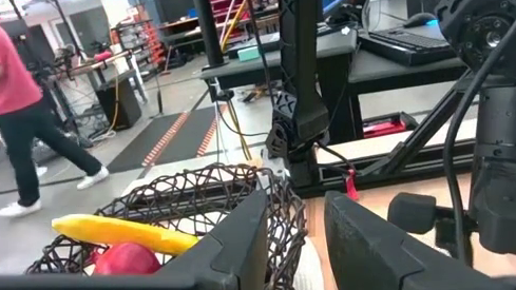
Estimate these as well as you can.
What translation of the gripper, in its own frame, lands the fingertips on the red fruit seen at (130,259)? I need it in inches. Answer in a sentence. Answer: The end effector reaches the red fruit seen at (130,259) with its fingertips after moving 6.7in to the left, 8.2in down and 9.1in forward.
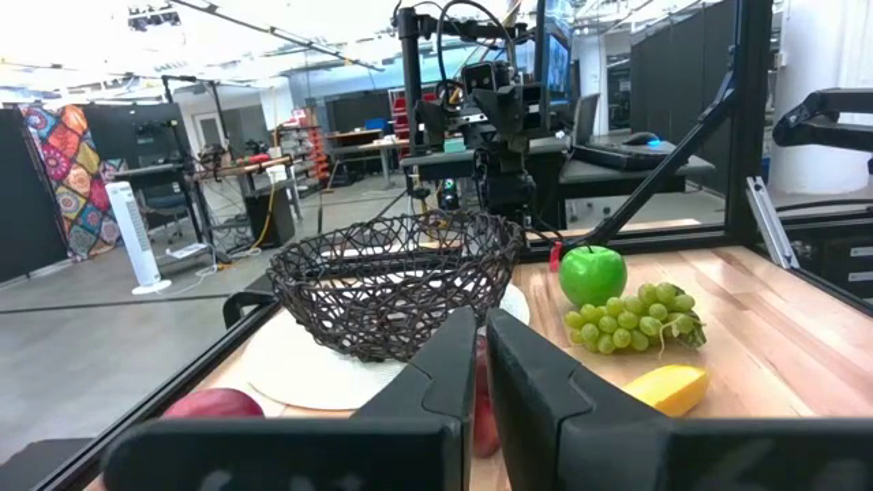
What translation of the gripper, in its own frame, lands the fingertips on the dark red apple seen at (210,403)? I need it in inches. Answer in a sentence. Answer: The end effector reaches the dark red apple seen at (210,403) with its fingertips after moving 6.8in to the left, 6.0in down and 6.2in forward.
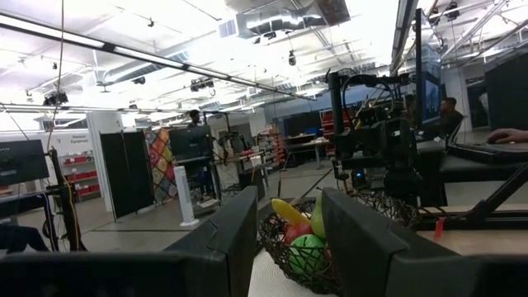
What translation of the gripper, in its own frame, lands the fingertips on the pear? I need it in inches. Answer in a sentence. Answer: The end effector reaches the pear with its fingertips after moving 2.6in to the right, 7.7in down and 10.2in forward.
